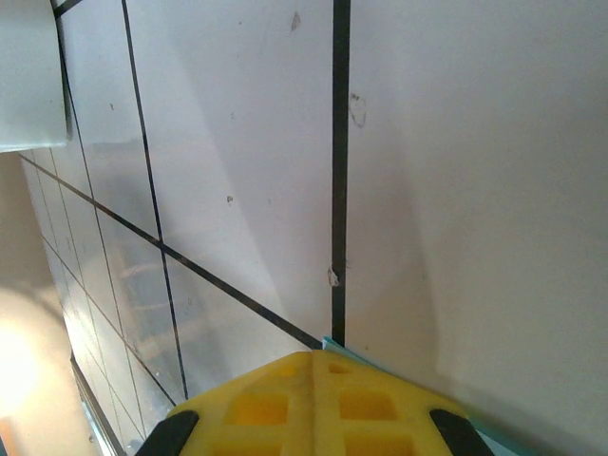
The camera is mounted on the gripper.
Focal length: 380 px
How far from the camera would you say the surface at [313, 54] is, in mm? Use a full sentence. The camera is separated from the surface at [313, 54] by 71 mm.
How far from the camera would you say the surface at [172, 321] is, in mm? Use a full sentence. The camera is separated from the surface at [172, 321] by 173 mm.
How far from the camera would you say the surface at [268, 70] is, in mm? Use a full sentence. The camera is separated from the surface at [268, 70] by 81 mm.
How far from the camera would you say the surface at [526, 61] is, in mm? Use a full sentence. The camera is separated from the surface at [526, 61] by 46 mm.
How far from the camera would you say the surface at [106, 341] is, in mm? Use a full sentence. The camera is separated from the surface at [106, 341] by 314 mm.
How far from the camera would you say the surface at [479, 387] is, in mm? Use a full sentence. The camera is separated from the surface at [479, 387] by 62 mm.
